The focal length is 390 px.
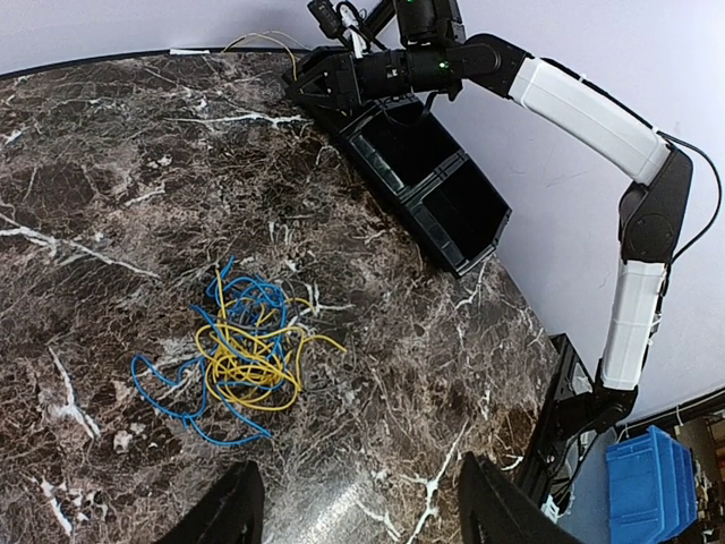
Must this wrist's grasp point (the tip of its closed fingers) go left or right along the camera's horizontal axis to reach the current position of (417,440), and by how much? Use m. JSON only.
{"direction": "right", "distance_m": 0.063}

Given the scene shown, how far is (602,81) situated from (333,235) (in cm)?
51.5

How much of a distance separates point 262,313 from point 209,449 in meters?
0.124

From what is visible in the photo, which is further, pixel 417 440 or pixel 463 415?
pixel 463 415

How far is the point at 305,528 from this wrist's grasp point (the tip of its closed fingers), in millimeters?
227

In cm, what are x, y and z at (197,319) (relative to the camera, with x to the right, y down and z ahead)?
(-12.5, 3.6, 29.5)

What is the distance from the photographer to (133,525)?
192 millimetres

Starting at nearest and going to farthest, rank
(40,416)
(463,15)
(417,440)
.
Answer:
(40,416) → (417,440) → (463,15)

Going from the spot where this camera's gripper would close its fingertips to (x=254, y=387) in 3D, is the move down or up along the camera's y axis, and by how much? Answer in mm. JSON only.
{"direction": "down", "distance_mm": 36}

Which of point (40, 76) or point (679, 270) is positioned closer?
point (40, 76)

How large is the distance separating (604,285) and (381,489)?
566mm

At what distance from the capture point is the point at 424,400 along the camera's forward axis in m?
0.399

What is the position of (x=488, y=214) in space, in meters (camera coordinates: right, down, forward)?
(0.213, -0.092, 0.581)

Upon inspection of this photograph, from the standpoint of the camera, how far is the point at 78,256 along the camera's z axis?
25.1cm

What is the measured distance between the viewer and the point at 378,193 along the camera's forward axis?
51.3 cm

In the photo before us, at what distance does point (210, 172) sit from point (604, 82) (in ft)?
2.003

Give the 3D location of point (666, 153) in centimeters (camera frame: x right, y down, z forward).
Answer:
(31.6, -12.1, 28.9)

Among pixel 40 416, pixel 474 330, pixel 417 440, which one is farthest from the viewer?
pixel 474 330

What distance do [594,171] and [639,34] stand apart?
0.256m

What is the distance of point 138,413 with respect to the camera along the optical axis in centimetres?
23.4

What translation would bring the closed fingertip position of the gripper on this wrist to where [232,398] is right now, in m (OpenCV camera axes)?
(-0.090, 0.037, 0.172)

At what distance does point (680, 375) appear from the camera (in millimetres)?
570

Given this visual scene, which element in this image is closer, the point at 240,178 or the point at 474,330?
the point at 240,178

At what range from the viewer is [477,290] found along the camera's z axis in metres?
0.560

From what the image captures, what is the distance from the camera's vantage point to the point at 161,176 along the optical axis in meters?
0.329

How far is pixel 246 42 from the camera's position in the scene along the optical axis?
1.729 feet

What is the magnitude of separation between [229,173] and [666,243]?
1.543ft
